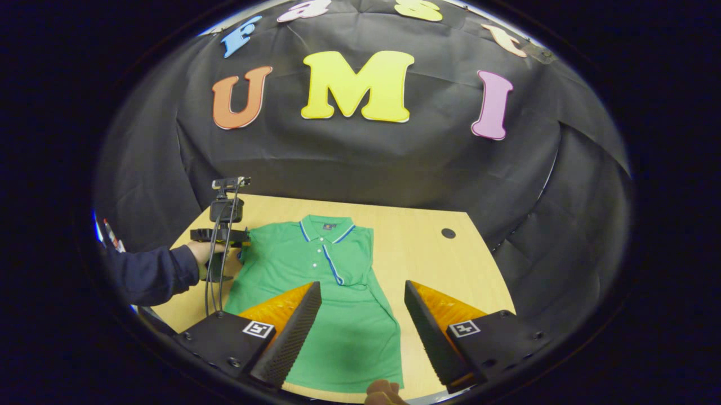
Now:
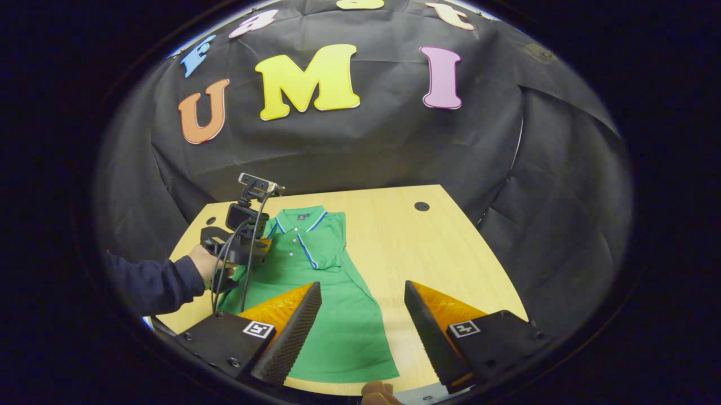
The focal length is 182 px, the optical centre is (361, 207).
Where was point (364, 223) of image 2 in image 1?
[391, 243]
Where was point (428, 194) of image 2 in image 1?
[455, 222]
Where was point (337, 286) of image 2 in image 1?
[361, 304]
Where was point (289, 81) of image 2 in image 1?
[339, 81]
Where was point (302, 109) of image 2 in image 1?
[347, 114]
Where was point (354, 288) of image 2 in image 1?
[377, 307]
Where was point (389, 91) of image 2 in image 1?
[440, 111]
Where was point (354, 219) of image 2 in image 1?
[382, 237]
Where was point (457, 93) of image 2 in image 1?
[503, 124]
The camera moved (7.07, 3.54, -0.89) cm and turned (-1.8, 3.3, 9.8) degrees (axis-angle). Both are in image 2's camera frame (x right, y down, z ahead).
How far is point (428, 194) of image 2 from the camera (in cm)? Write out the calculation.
Same point in image 1: (455, 222)
Lens distortion: too large to triangulate
Estimated depth ≈ 68.2 cm
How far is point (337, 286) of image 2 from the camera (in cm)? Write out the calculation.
Same point in image 1: (361, 304)
Lens distortion: too large to triangulate
Estimated depth ≈ 36.7 cm
